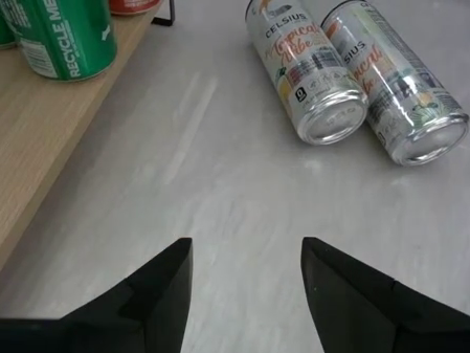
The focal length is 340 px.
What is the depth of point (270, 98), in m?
0.320
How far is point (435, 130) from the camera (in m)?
0.239
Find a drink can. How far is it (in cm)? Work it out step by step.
Position in the image: (323, 98)
Opposite edges: (273, 81), (336, 50)
Size in the image = sqrt((336 - 273)^2 + (81 - 50)^2) = 70 px
Real size ≈ 5.3 cm
Depth = focal length * real size / size in the image = 340 * 5.3 / 70 = 25.7 cm
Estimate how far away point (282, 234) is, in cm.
24.6
